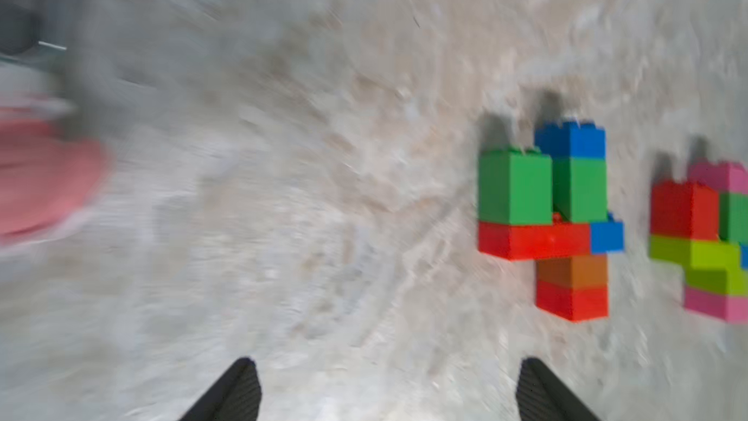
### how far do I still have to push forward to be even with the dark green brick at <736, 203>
19.1 cm

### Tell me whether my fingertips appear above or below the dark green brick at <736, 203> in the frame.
Below

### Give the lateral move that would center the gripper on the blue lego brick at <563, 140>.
11.5 cm right

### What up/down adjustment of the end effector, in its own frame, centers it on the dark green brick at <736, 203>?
7.6 cm down

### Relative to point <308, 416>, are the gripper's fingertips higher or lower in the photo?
Higher

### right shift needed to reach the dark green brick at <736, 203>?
Yes

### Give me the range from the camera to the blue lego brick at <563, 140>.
23.9 cm

